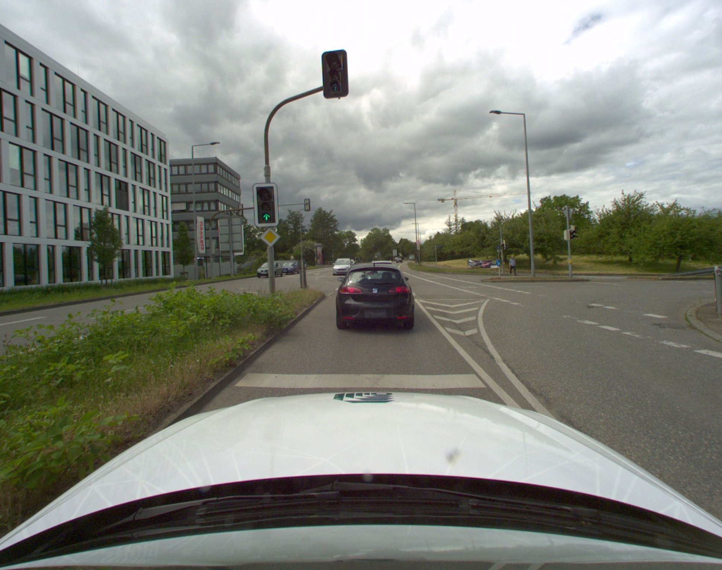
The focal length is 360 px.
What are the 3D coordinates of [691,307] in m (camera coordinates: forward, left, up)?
(9.58, -8.69, -0.56)

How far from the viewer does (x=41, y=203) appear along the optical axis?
2675cm

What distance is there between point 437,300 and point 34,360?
11.2 m

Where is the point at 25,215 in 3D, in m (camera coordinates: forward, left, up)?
(25.35, 24.23, 4.94)

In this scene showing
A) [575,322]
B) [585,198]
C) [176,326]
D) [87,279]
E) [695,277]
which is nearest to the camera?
[176,326]

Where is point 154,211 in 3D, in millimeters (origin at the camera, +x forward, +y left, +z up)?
(42450, 24872, 8758)

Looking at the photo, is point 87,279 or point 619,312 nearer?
point 619,312

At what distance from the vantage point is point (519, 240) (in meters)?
35.9

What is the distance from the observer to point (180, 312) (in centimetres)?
636

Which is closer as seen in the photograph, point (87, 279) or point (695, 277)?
point (695, 277)

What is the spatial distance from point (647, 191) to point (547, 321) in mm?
40764

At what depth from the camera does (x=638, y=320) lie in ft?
27.5

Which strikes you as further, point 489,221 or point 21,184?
point 489,221

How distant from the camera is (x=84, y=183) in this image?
31.6 m

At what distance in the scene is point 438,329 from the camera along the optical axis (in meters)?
7.88

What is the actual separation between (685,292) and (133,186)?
1800 inches

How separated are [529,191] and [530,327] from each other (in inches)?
663

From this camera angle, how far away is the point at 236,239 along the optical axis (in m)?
33.5

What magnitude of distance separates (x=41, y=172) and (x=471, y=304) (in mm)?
33110

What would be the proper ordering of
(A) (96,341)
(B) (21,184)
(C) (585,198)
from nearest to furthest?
(A) (96,341)
(B) (21,184)
(C) (585,198)

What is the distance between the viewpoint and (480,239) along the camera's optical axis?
4573cm

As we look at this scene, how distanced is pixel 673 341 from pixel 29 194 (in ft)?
119

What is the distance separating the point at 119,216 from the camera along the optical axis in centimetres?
3581
